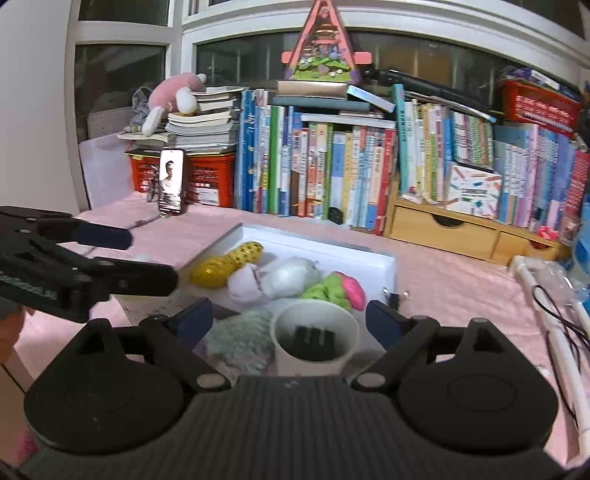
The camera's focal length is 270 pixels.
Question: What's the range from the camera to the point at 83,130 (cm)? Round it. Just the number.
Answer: 55

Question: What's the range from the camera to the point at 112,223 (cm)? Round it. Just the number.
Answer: 57

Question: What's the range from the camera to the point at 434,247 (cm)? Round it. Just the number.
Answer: 52

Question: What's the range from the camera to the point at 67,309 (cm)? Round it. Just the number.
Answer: 9

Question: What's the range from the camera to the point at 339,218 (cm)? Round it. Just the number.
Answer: 63

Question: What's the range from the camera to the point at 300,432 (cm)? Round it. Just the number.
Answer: 4

